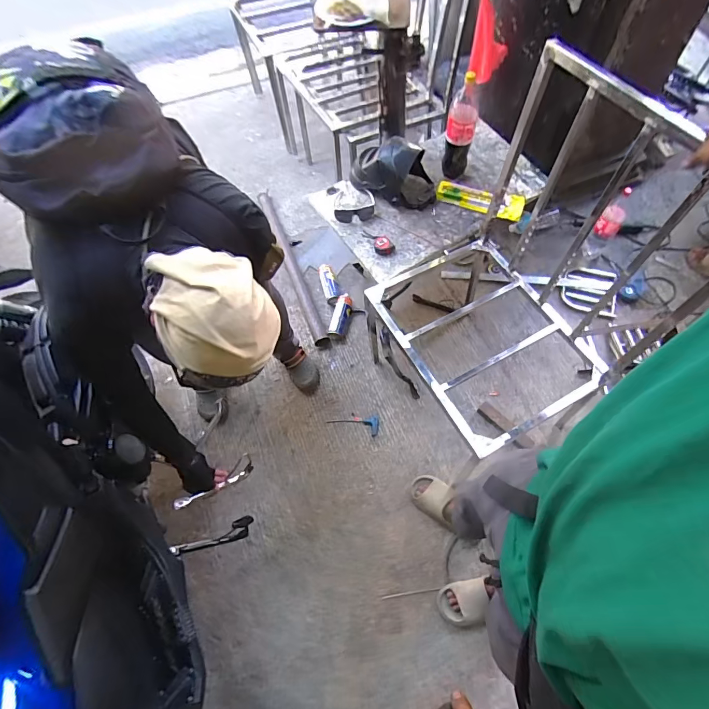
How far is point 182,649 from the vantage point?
94.7 centimetres

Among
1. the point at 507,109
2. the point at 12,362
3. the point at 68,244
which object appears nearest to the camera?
the point at 68,244

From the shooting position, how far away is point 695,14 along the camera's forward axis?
1540 millimetres

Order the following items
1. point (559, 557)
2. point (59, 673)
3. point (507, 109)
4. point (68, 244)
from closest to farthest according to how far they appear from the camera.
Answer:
point (559, 557) → point (68, 244) → point (59, 673) → point (507, 109)

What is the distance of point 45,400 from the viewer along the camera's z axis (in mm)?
1070

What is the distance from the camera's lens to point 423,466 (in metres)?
1.443

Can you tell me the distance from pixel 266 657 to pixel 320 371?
40.26 inches

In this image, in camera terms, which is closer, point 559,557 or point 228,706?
point 559,557

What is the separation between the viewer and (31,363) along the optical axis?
3.618ft

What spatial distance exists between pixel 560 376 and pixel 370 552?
1089 mm

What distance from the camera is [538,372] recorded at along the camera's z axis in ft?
5.388

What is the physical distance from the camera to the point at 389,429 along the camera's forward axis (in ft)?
5.047

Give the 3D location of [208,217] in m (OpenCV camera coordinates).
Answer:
(-0.259, -0.243, 0.746)

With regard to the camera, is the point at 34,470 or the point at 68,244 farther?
the point at 34,470

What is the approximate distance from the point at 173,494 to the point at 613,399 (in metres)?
1.583

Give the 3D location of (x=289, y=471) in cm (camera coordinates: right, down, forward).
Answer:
(-24.0, 46.0, 148.9)

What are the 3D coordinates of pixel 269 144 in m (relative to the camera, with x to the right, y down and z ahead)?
(-0.511, -1.299, 2.565)

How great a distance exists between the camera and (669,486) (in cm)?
22.2

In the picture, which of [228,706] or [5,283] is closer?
[228,706]

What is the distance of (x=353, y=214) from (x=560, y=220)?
121.6 cm

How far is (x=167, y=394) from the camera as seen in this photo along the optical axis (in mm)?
1741

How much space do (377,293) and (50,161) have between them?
82.4cm

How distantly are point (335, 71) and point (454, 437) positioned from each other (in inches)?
73.74
